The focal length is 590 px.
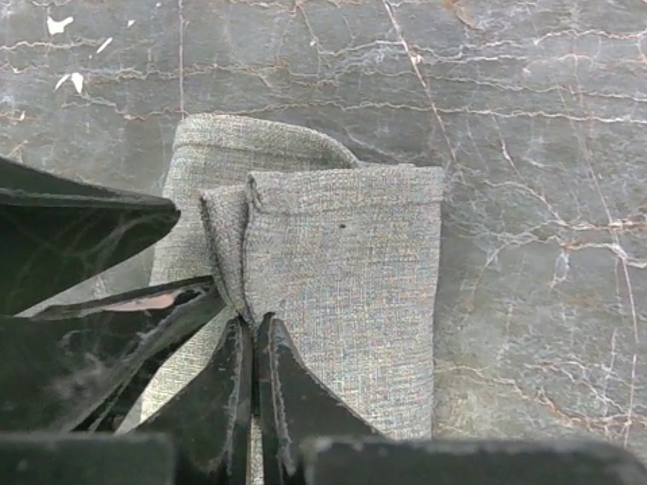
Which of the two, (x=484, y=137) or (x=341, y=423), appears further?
(x=484, y=137)

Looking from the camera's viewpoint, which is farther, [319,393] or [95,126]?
[95,126]

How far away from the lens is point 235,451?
6.9 cm

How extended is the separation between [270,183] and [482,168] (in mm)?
85

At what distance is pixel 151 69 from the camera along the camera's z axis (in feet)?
0.713

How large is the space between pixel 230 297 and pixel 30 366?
0.074 metres

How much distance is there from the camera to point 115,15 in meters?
0.221

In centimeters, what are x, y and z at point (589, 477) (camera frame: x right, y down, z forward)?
(1.5, 1.3, 3.4)

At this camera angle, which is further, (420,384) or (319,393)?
(420,384)

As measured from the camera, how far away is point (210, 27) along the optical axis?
21.6cm

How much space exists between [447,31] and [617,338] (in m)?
0.115

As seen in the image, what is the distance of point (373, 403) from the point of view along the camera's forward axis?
0.572ft

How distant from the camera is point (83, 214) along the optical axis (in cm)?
12.8

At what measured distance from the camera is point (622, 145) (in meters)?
0.198

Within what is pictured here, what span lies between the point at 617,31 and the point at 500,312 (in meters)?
0.098

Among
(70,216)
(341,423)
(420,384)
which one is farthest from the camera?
(420,384)

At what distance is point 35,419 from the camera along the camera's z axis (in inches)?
2.67

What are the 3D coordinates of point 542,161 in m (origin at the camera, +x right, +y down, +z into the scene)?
(0.071, -0.026, 0.200)

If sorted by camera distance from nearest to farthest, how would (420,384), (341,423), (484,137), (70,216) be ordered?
1. (341,423)
2. (70,216)
3. (420,384)
4. (484,137)

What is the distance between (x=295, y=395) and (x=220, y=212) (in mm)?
61

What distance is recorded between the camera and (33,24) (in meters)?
0.225

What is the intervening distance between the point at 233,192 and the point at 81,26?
0.129 meters

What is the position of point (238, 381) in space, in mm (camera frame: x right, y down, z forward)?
(-15, 24, 98)
